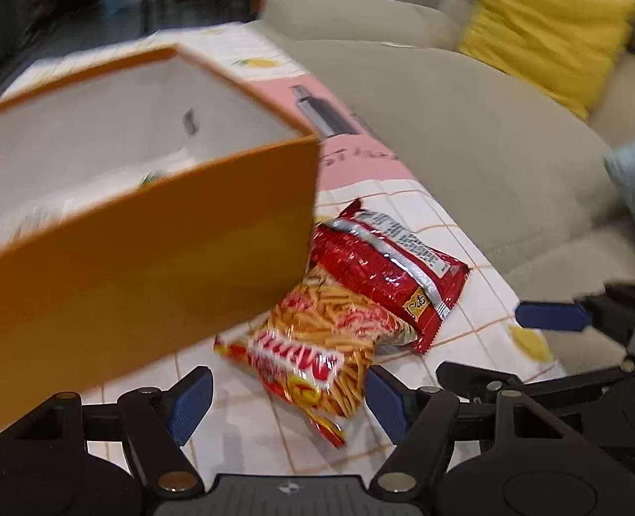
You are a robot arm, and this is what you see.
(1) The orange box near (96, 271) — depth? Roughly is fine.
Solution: around 134mm
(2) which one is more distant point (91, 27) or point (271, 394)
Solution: point (91, 27)
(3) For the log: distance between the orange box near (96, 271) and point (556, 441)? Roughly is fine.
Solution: around 165mm
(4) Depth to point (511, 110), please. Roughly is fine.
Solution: around 570mm
